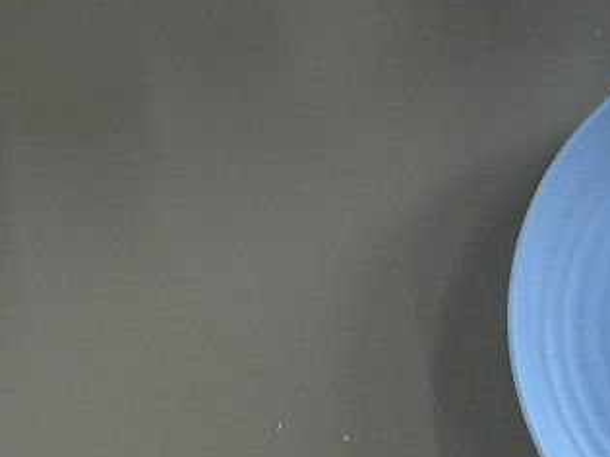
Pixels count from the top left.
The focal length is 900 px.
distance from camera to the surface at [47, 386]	35 centimetres
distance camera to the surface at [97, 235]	36 centimetres
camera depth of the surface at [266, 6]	38 centimetres
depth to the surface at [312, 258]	36 centimetres
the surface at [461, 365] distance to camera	36 centimetres
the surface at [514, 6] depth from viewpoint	39 centimetres
